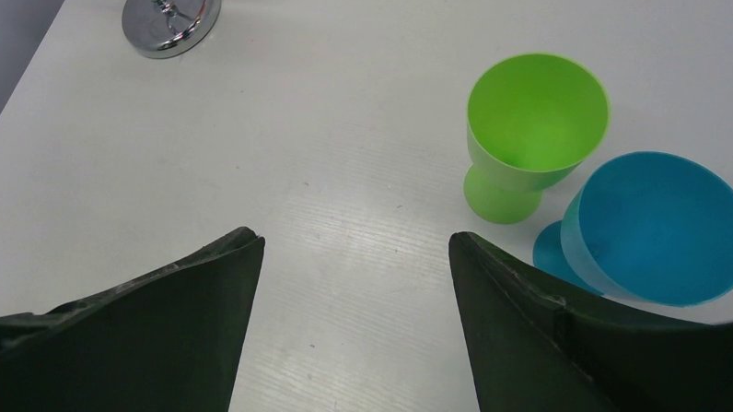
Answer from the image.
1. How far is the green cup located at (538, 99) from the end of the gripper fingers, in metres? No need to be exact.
That's about 0.20 m.
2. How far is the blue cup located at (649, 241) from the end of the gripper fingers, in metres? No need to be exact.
That's about 0.24 m.
